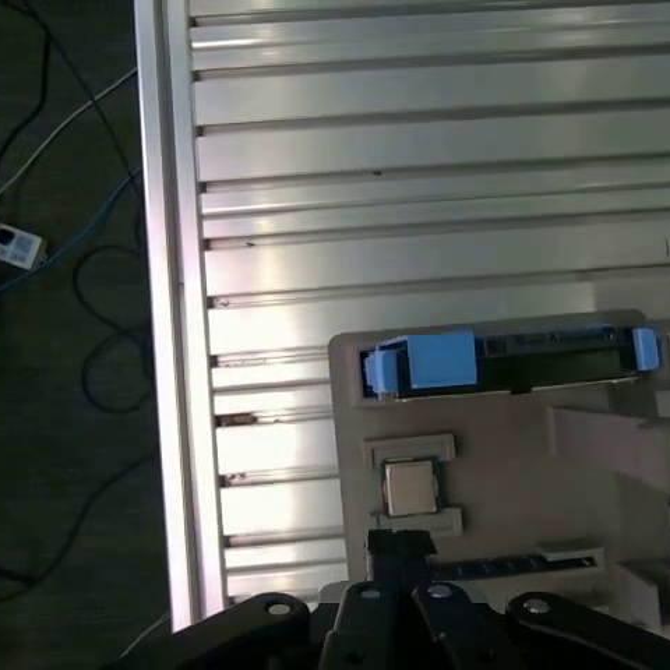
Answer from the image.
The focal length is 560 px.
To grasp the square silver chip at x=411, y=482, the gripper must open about 1.3 in.
